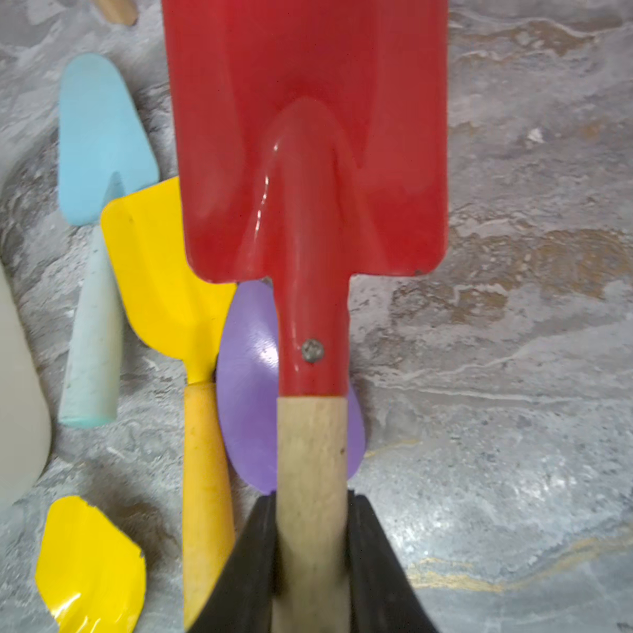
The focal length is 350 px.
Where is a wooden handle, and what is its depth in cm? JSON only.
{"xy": [312, 502], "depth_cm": 7.8}
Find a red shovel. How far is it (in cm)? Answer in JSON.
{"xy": [308, 88], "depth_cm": 8.6}
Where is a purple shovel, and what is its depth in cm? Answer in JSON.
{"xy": [248, 350], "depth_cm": 17.7}
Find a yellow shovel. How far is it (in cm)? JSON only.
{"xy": [174, 306], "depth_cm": 19.9}
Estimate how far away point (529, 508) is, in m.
0.151
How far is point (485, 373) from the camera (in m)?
0.158
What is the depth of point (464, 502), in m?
0.158
